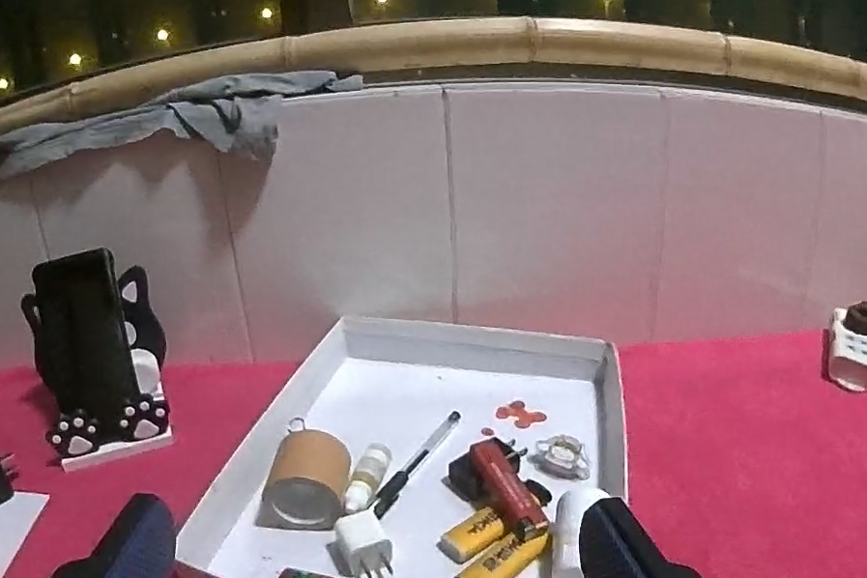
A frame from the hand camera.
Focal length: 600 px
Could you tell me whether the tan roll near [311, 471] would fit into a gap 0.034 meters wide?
Nope

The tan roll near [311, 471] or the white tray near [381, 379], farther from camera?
Between the tan roll near [311, 471] and the white tray near [381, 379], the more distant from the lens is the white tray.

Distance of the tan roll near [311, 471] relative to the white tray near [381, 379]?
The distance of the white tray near [381, 379] from the tan roll near [311, 471] is about 7.3 inches.

